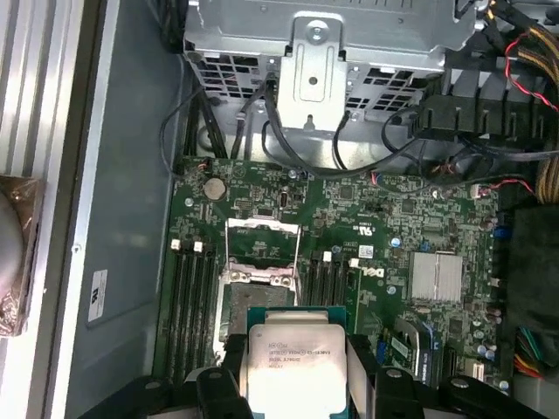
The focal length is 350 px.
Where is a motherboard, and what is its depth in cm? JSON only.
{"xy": [265, 235], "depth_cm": 32.3}
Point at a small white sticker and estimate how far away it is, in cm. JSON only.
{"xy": [100, 275], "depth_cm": 21.4}
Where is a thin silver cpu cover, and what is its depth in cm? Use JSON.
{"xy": [298, 366], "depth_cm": 15.2}
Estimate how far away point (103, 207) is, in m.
0.202
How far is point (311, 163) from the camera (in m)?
0.341
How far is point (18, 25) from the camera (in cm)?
36.3
